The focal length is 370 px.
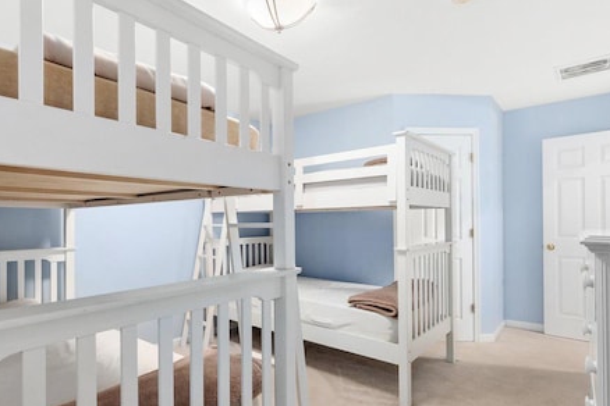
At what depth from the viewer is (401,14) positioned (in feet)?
7.60

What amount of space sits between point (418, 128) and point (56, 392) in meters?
3.42

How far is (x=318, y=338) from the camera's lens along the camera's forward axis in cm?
257

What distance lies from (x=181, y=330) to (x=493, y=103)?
12.1 feet

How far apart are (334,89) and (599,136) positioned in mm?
2424

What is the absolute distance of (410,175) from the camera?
95.3 inches

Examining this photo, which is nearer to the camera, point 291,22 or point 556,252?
point 291,22

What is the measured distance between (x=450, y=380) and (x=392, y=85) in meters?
2.41

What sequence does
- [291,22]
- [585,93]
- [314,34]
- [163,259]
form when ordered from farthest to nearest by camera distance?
1. [585,93]
2. [163,259]
3. [314,34]
4. [291,22]

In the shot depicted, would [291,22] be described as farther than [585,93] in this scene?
No

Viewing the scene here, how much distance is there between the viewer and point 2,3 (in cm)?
189

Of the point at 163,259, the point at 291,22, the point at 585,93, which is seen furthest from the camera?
the point at 585,93

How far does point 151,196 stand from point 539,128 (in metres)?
3.92

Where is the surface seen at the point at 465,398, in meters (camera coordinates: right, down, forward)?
(0.97, 1.21, 2.34)

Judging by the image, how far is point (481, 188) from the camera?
12.4 ft

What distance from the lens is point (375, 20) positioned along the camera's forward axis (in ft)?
7.75

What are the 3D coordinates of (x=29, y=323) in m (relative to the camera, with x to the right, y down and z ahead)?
(-0.49, 0.22, 0.60)

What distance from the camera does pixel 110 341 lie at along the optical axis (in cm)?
170

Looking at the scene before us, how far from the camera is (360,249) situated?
12.4ft

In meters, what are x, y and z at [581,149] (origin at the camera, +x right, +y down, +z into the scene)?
(2.52, -0.48, 3.81)

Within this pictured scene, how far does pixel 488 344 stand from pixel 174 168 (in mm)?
3527

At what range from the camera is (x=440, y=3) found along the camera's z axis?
7.30ft

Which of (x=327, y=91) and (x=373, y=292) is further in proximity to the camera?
(x=327, y=91)
